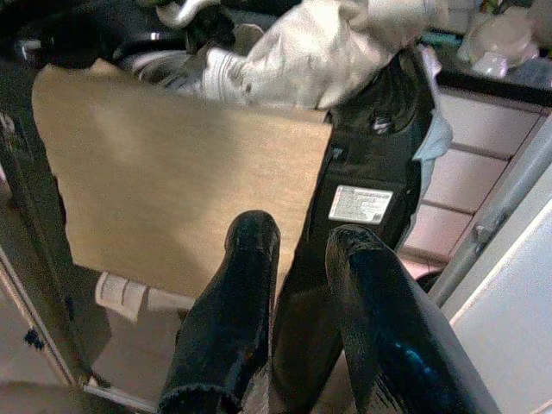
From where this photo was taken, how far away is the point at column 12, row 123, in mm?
The depth is 442 mm.
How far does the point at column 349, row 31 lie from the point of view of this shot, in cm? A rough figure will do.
Around 39 cm.
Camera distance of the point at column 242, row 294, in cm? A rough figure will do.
Roughly 6 cm from the viewpoint.
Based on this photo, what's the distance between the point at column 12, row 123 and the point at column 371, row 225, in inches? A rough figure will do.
Straight line: 18 in.
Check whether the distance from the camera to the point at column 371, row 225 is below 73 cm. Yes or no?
Yes
